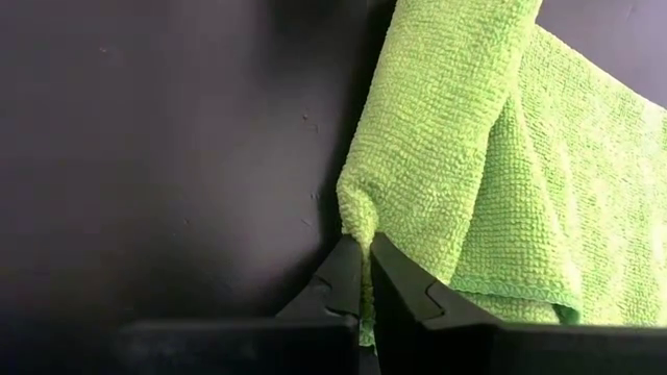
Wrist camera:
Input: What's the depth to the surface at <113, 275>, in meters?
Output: The depth is 0.088 meters.
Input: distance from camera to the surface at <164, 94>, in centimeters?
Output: It's roughly 10.2 centimeters from the lens.
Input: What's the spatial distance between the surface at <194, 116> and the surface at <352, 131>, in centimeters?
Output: It comes to 5.3 centimeters.
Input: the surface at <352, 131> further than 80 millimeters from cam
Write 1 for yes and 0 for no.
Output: 1
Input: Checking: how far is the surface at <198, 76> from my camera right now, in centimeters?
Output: 10.7 centimeters or so.
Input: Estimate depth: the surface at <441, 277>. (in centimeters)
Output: 10.6 centimeters, roughly.
